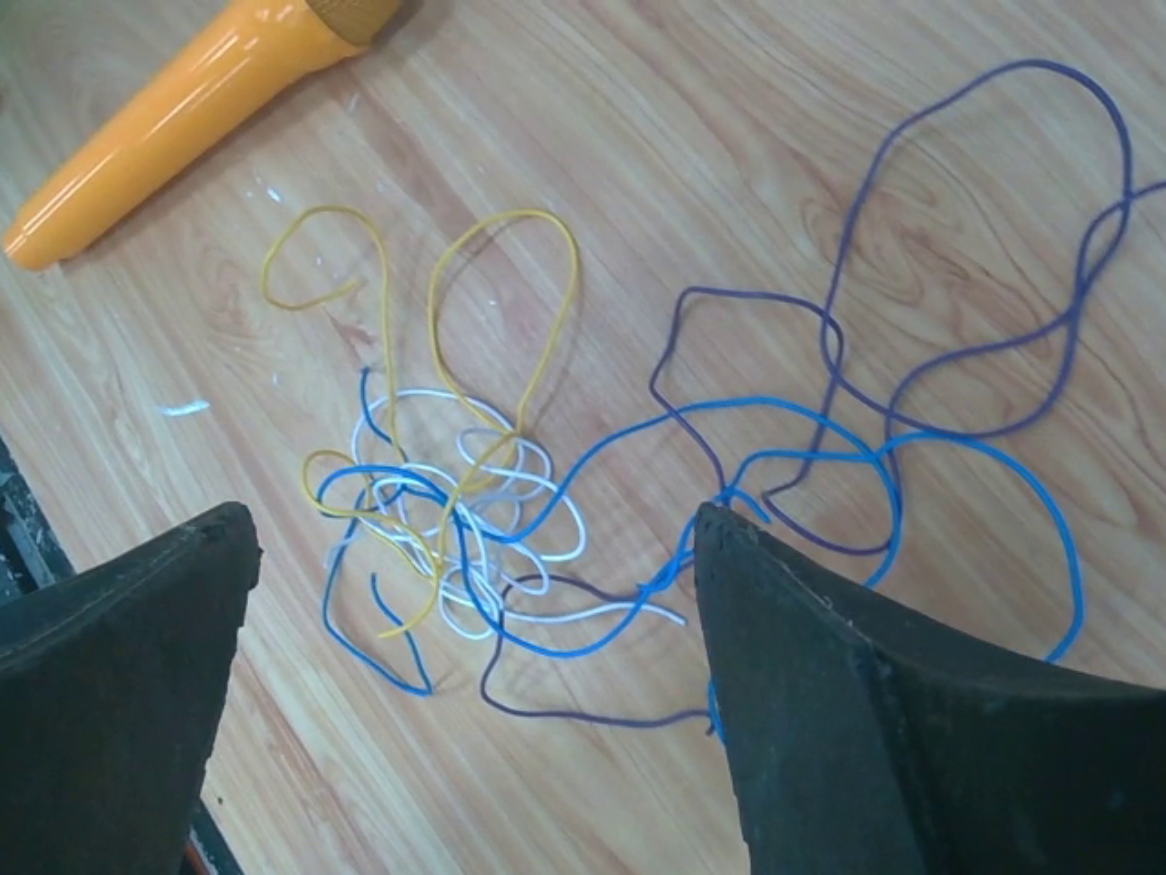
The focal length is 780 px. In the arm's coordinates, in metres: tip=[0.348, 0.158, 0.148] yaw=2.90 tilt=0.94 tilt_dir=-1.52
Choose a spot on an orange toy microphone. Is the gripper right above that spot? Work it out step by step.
Orange toy microphone: pixel (270, 41)
Going straight down, the gripper lands at: (628, 485)
Error right in the image ≈ -0.123 m
Error up in the image ≈ 0.165 m
Image right, in the arm's axes = (cos(yaw), sin(yaw)) = (cos(2.90), sin(2.90)) = (-0.971, 0.239)
Image up, in the arm's axes = (-sin(yaw), cos(yaw)) = (-0.239, -0.971)
Move = error right × image right + error up × image up = -0.123 × (-0.971, 0.239) + 0.165 × (-0.239, -0.971) = (0.080, -0.190) m
Target = tip + move = (0.348, 0.158) + (0.080, -0.190) = (0.428, -0.032) m
Distance to move = √(0.080² + (-0.190)²) = 0.206 m
Lined up (within 0.02 m)? 0.206 ≥ 0.02, so no
